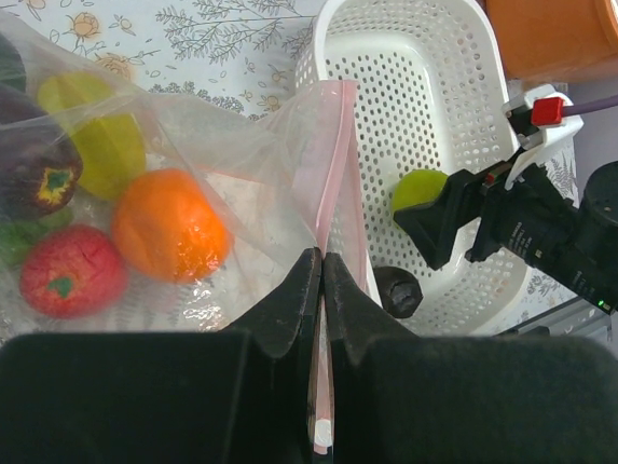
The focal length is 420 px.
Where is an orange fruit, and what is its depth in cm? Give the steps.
Position in the image: (169, 234)
Edges: (134, 180), (199, 278)
Size in the image = sqrt((199 - 134)**2 + (278 - 180)**2) = 118 px
Real size ~ 8.0 cm
Depth = focal length * real size / size in the image = 420 * 8.0 / 118 = 28.5 cm
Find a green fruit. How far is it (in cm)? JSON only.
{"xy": [419, 188], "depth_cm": 44.8}
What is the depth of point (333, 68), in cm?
44.3
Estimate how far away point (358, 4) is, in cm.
38.3
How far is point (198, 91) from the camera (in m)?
0.374
